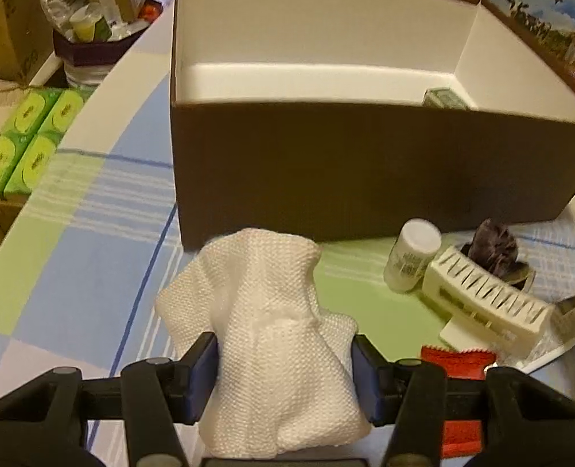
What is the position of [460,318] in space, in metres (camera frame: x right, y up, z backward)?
(0.113, -0.055, -0.260)

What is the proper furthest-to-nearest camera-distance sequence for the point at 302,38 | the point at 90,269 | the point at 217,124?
the point at 302,38 > the point at 90,269 > the point at 217,124

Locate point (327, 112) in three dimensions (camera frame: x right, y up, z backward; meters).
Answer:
(0.021, 0.062, -0.213)

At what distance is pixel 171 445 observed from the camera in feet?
0.211

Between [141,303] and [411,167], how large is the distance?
0.191 meters

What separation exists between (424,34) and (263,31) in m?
0.188

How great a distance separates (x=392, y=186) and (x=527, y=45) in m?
0.256

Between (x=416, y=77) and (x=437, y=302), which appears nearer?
(x=437, y=302)

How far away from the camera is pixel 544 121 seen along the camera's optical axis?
0.800ft

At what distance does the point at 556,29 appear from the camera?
19.34 inches

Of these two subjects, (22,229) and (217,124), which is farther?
(22,229)

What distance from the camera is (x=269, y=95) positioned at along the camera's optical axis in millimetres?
411

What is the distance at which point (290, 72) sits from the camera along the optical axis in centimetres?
44.4

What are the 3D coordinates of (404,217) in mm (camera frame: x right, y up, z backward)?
(85, 12, -303)

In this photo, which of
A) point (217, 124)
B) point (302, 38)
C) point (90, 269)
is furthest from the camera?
point (302, 38)

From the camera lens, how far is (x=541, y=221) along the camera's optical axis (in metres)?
0.350

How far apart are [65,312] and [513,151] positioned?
1.041ft

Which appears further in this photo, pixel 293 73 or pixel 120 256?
pixel 293 73

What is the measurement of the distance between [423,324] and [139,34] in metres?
0.979

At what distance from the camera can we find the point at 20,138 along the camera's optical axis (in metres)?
0.596

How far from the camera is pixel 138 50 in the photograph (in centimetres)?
44.7

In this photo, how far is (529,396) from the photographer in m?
0.077

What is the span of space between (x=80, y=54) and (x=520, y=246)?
1025 millimetres
